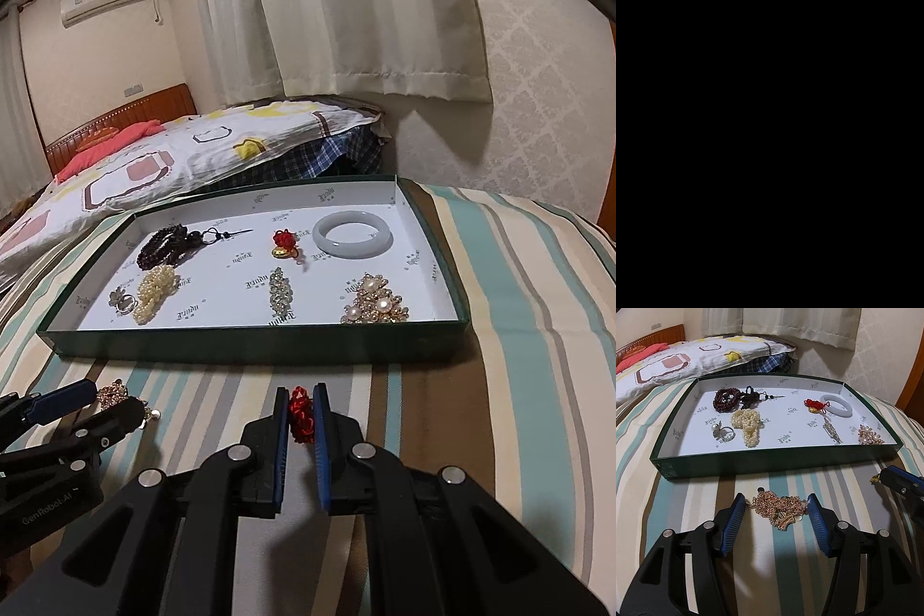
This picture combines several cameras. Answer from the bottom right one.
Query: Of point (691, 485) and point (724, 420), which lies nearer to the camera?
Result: point (691, 485)
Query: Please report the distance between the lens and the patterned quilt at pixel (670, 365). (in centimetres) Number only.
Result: 40.5
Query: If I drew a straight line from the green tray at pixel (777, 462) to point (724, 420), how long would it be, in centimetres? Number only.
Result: 11.0
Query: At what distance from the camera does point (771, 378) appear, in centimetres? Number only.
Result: 25.9
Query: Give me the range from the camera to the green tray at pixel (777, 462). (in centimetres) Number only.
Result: 13.6
